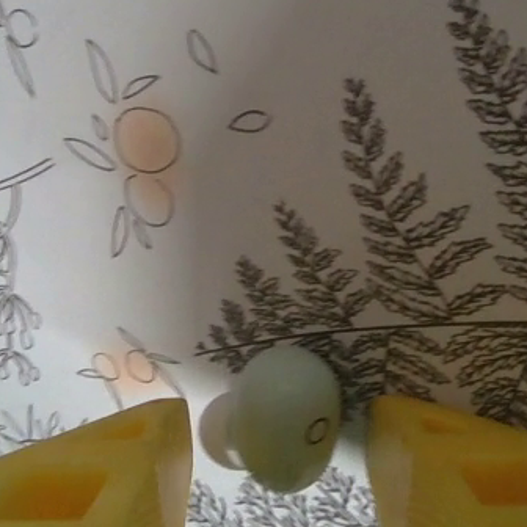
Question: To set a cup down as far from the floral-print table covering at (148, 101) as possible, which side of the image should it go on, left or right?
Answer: Right

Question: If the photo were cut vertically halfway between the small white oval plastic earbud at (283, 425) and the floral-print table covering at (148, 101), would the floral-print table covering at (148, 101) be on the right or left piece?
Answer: Left

